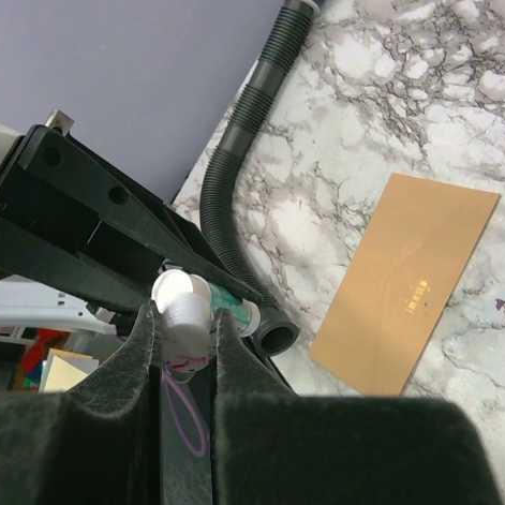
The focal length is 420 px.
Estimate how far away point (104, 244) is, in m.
0.219
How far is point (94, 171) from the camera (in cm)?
18.8
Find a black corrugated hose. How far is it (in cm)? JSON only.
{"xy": [276, 335], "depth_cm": 48.4}
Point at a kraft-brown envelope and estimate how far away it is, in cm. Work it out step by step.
Position in the image: (426, 227)
Opposite edges: (347, 382), (446, 184)
Apparent size = √((446 - 347)² + (382 - 184)²) = 221 px
Actual size ≈ 21.7 cm
Distance from the camera = focal length · actual size / apparent size = 420 · 21.7 / 221 = 41.2 cm
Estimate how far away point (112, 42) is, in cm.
62.6
